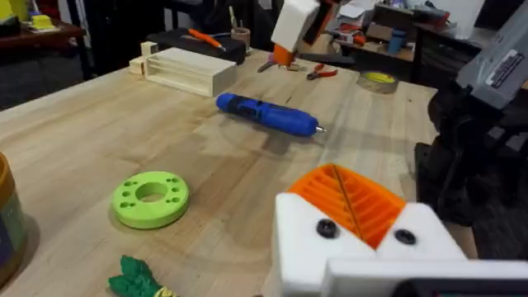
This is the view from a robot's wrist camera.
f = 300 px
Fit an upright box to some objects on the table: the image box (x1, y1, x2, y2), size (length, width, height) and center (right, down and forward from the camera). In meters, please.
1. green plastic ring: [111, 172, 189, 229]; [0.084, 0.081, 0.021]; [-0.137, 0.066, 0.367] m

